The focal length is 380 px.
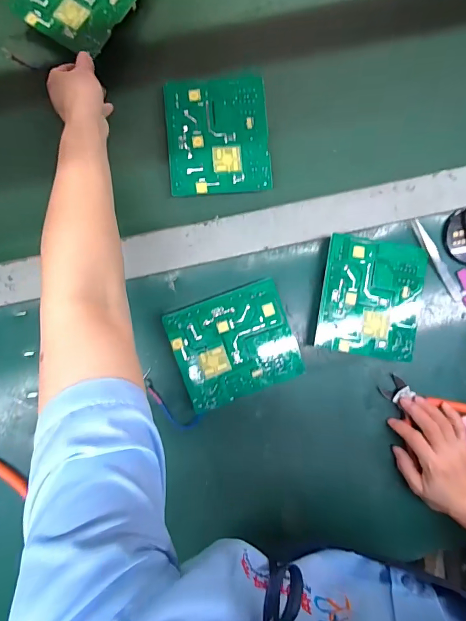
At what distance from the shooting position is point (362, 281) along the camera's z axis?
430mm

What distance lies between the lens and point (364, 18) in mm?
481

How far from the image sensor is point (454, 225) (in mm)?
452

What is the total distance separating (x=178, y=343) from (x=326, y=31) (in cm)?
44.0

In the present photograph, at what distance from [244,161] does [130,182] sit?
0.133 m

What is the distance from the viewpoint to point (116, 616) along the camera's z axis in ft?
0.517

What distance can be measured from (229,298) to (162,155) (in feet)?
0.629

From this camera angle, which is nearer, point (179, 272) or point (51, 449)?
point (51, 449)

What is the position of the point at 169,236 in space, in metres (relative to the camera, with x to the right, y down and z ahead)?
(-0.075, -0.087, 0.448)

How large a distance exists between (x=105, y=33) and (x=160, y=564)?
0.516 meters

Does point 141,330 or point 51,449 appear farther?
point 141,330

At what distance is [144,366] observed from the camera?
434 mm

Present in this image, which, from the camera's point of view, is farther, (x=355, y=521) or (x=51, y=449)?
(x=355, y=521)

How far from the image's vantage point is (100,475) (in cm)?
21.0

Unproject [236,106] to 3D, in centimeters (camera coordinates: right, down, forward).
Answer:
(0.5, -23.5, 43.7)

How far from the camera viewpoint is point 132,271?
43.9 centimetres

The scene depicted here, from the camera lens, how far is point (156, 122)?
1.508ft

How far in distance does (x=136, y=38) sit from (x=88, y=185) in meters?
0.243

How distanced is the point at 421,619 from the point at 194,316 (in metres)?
0.308

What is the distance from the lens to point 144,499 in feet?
0.705

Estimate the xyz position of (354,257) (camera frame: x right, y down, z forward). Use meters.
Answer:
(0.138, -0.060, 0.430)
